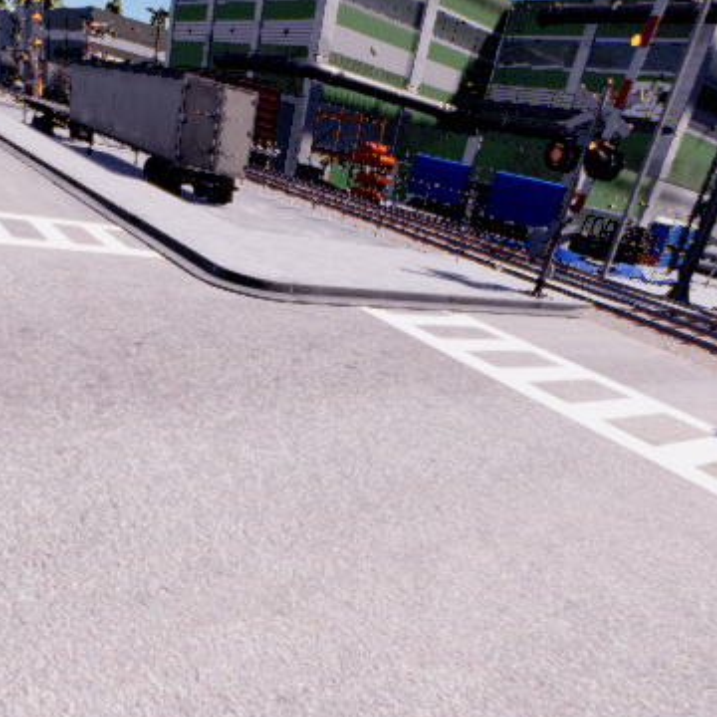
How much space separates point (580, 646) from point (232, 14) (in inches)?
2208

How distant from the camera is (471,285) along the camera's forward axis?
16.6 metres

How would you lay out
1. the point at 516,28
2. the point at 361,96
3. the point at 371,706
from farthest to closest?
the point at 516,28
the point at 361,96
the point at 371,706

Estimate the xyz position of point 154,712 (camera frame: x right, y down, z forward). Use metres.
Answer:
(-1.01, 1.74, 2.93)

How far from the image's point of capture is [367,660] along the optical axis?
3.60 metres

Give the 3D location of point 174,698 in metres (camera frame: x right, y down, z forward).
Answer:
(-0.94, 1.73, 3.04)

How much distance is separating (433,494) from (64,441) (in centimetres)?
325

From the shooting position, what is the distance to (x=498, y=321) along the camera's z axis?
14.4 meters

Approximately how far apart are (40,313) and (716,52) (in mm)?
45131

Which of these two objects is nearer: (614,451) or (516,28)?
(614,451)

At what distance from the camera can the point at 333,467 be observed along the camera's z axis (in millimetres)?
5881

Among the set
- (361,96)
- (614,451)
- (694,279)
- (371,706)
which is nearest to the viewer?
(371,706)

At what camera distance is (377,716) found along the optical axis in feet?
10.6

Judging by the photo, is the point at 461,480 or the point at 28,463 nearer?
the point at 28,463

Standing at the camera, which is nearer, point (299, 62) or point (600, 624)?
point (600, 624)

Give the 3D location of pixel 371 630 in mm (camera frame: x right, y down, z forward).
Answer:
(80, 1724, 3857)

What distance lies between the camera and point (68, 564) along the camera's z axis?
150 inches

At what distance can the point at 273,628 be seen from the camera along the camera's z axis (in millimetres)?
3676

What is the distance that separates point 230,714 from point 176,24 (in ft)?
217

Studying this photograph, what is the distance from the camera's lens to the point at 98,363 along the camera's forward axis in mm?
6967

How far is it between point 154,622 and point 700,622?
406 centimetres

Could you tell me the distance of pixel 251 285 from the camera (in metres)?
11.7

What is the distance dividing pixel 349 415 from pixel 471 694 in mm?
3952
